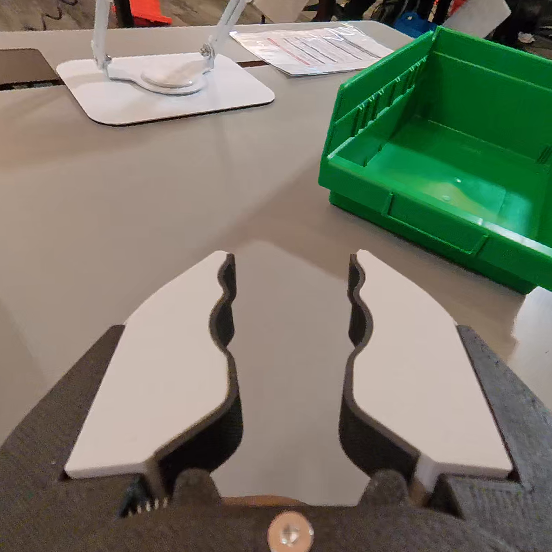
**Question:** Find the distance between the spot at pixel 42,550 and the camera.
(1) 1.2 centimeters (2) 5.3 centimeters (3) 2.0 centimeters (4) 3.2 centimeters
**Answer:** 2

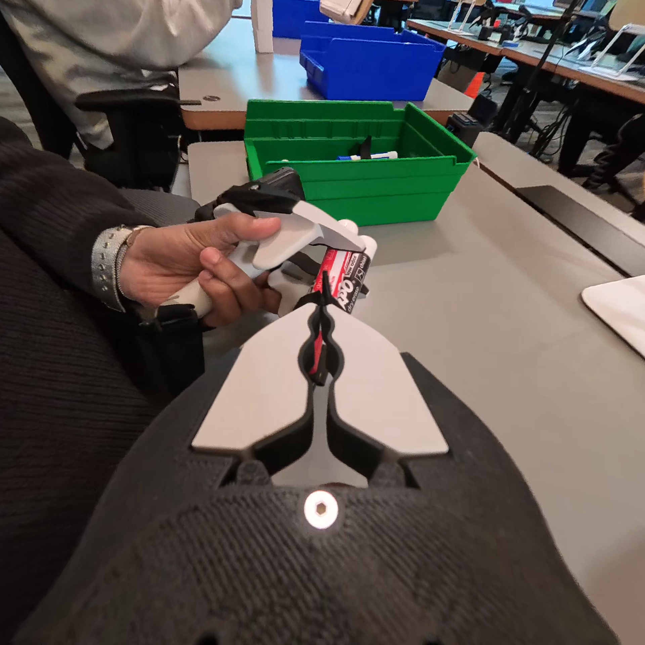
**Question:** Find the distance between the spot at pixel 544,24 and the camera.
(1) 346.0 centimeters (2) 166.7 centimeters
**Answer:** 1

